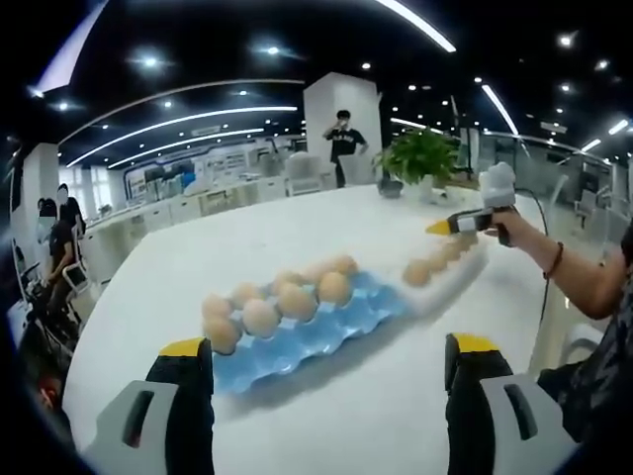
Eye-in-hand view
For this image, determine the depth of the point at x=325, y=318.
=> 22.0 cm
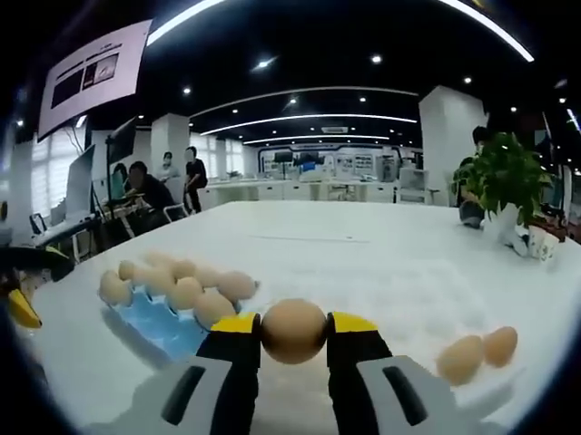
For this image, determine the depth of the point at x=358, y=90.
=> 316.6 cm
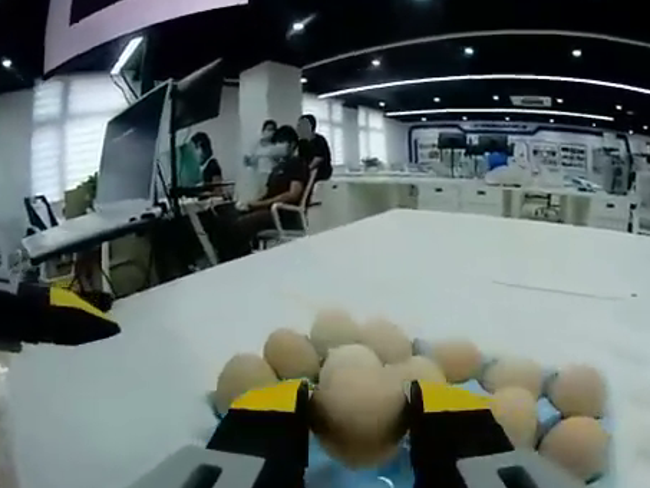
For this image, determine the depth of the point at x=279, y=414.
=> 7.7 cm
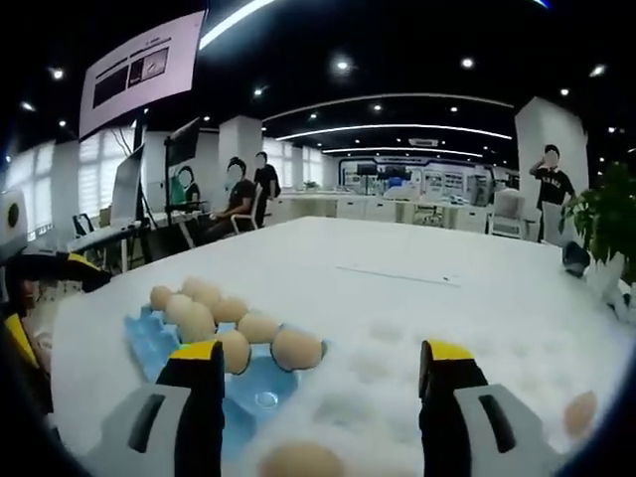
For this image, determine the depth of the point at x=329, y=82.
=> 291.7 cm
